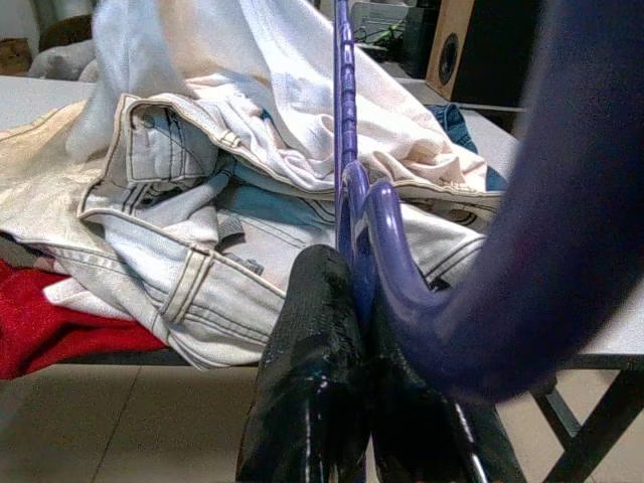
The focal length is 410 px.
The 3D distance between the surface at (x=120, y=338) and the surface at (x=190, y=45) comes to 21.9 centimeters.
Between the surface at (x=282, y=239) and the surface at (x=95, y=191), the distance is 13.3 centimeters.
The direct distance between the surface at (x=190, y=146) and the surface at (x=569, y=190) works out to 27.0 centimeters.
